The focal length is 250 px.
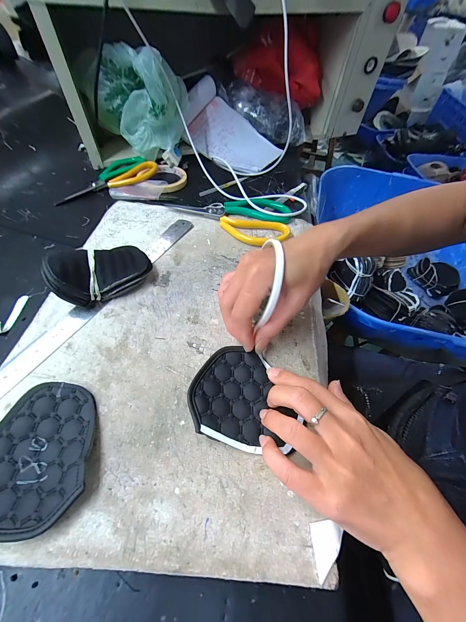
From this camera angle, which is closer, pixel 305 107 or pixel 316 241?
pixel 316 241

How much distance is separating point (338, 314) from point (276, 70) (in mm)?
565

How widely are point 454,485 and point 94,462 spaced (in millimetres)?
331

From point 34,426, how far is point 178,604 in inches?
6.45

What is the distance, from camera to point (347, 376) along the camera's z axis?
0.375 meters

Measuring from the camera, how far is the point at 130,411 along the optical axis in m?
0.214

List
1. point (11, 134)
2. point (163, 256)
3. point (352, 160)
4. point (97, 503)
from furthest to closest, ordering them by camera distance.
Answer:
point (352, 160) > point (11, 134) > point (163, 256) > point (97, 503)

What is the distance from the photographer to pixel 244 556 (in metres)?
0.164

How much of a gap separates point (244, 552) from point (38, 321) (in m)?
0.276

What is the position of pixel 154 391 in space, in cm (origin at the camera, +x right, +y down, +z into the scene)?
(-7.1, 7.3, 22.5)

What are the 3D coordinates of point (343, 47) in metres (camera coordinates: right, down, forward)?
(0.226, -0.542, 0.511)

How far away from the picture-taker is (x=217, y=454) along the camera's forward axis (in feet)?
0.650

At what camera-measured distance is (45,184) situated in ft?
1.526

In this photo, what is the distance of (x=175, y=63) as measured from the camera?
58.8cm

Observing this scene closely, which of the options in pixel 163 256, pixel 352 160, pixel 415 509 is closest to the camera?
pixel 415 509

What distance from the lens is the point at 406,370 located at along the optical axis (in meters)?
0.370

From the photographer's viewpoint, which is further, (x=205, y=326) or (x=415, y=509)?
(x=205, y=326)

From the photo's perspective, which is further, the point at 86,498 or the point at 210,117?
the point at 210,117

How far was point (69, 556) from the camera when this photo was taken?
0.160 meters

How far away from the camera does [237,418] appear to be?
0.211 metres

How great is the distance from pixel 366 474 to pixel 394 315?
16.13 inches

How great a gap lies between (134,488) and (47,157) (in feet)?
2.070

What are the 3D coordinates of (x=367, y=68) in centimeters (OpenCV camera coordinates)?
(29.8, -53.8, 55.1)
